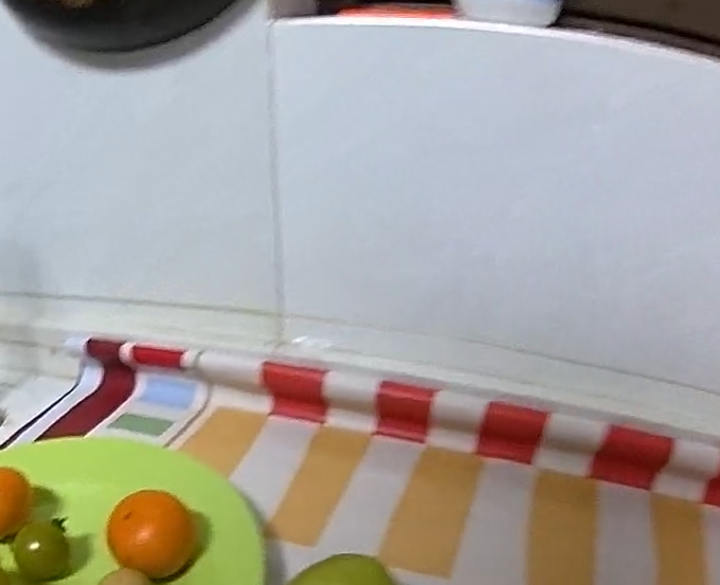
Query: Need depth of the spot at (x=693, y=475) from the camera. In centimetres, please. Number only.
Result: 34.0
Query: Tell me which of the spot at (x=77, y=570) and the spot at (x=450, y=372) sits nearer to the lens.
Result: spot at (x=77, y=570)
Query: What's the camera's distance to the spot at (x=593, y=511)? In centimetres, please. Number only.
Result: 33.5
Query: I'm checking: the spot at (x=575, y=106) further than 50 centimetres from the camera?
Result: Nope
